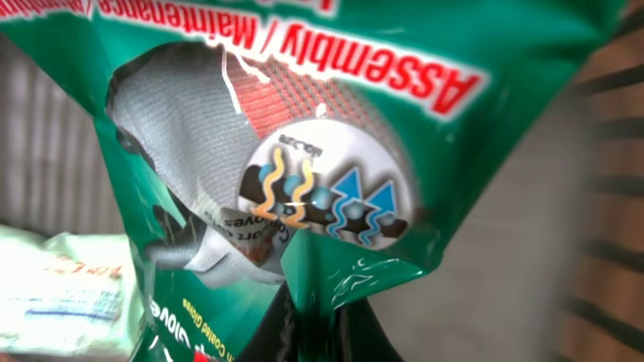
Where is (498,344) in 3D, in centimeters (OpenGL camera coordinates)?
(11.1, -10.3, -20.5)

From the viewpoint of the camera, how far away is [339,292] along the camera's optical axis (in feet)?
0.23

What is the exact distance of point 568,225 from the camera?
18.7cm

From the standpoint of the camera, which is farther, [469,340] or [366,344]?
[469,340]

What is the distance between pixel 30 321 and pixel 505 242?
0.951 feet

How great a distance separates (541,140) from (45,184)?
12.30 inches

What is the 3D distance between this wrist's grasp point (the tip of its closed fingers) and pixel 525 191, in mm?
165

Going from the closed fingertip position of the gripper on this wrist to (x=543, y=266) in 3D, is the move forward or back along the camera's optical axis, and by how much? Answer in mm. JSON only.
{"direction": "forward", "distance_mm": 100}

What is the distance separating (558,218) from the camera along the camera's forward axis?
0.19 meters

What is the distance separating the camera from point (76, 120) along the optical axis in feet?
0.67

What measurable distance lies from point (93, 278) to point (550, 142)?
11.29 inches

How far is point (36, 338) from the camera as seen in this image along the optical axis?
0.621 ft

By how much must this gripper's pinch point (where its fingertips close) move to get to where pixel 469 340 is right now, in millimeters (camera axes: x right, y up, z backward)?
(95, -68, -113)

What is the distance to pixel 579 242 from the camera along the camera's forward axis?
182 mm

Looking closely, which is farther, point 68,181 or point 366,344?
point 68,181

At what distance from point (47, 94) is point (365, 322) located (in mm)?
239

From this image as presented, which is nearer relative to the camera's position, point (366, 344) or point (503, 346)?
point (366, 344)

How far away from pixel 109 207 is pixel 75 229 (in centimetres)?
2.7

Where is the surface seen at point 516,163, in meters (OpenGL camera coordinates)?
(0.120, 0.011, -0.200)

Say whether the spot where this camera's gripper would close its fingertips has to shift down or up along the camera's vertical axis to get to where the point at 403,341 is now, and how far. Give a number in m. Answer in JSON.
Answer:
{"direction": "down", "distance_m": 0.070}

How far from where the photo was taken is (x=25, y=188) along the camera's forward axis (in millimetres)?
206

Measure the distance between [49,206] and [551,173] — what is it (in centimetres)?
31.5

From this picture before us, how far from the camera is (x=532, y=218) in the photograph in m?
0.20

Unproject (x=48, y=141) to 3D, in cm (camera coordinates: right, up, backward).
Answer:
(-17.4, 2.6, -20.5)

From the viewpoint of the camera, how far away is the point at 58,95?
0.20 m
